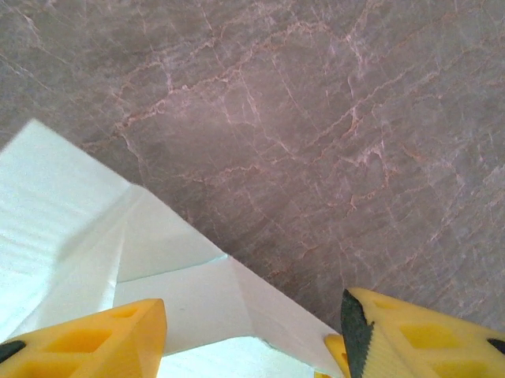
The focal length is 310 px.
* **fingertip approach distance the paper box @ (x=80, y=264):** 4.7 cm
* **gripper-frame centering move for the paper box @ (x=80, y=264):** 8.3 cm left, then 2.5 cm down
